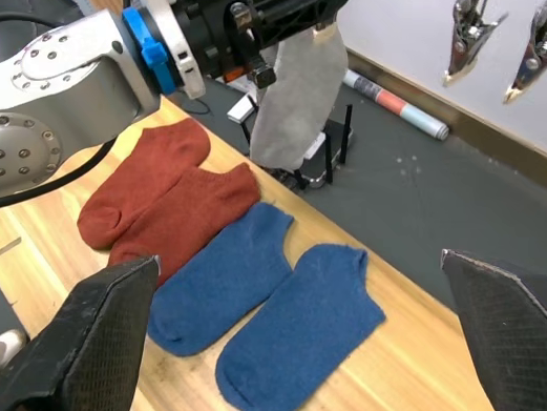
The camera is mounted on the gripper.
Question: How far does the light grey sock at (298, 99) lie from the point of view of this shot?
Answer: 36.9 cm

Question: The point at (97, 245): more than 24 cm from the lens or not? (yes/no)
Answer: Yes

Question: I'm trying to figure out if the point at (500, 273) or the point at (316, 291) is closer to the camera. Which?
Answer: The point at (500, 273)

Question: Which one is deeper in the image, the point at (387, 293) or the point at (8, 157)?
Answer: The point at (387, 293)

